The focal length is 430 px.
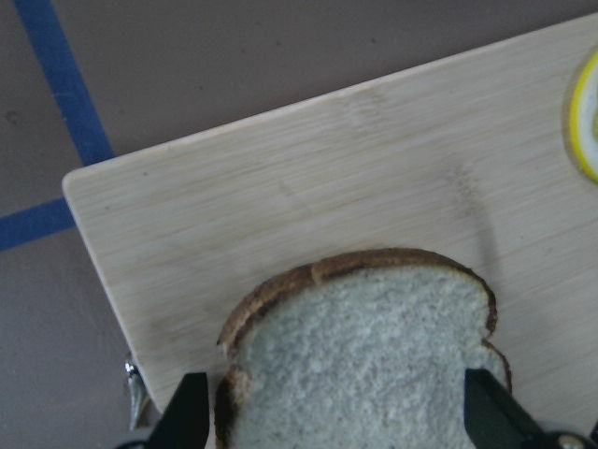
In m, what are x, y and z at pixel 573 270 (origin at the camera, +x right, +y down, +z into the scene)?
(0.106, 0.018, 0.169)

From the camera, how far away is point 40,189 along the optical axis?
135mm

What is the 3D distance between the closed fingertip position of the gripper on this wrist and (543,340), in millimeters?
86

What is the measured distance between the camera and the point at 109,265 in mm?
131

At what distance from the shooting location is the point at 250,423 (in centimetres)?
14.0

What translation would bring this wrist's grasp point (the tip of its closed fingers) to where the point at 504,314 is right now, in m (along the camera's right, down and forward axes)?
(0.066, -0.023, 0.005)

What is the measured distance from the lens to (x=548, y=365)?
17.4 centimetres

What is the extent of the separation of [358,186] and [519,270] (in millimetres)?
73

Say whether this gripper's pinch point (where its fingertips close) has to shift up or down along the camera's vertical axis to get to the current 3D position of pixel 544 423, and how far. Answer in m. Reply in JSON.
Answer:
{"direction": "down", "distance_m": 0.025}

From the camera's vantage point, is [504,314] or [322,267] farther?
[504,314]

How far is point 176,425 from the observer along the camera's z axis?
0.372ft

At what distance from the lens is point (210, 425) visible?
0.484 ft

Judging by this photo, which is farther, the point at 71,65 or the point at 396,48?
the point at 396,48

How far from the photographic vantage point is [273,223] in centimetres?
14.0

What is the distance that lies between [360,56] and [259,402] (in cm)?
12.0

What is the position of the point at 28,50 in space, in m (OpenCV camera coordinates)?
(-0.081, -0.051, 0.128)

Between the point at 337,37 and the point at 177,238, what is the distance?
0.277 ft

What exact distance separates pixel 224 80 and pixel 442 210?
0.086 m

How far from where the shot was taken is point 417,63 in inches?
6.07

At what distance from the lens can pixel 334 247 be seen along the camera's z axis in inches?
5.74

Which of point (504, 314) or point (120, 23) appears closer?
point (120, 23)

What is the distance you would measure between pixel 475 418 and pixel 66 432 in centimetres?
13.8

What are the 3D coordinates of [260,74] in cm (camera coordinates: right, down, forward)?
(-1.3, -4.9, 14.2)

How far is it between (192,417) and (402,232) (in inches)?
3.49

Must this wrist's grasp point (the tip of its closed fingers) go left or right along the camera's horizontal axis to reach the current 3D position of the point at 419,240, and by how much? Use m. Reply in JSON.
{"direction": "right", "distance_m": 0.030}
